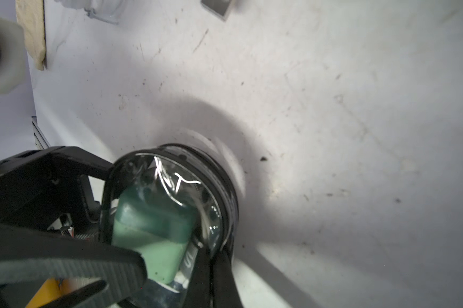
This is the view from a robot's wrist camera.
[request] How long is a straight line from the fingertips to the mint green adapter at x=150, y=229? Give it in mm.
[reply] ~35 mm
